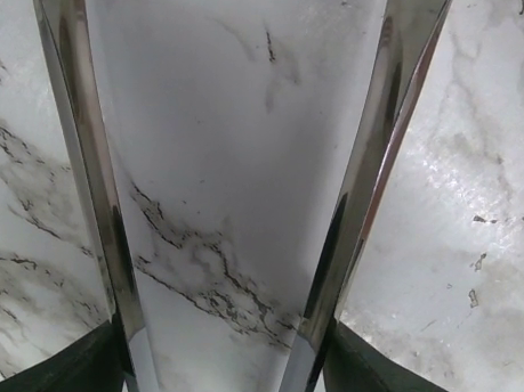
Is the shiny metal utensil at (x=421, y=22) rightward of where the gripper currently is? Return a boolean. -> True
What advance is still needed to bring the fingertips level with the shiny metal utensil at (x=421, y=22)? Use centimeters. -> 3.4 centimeters
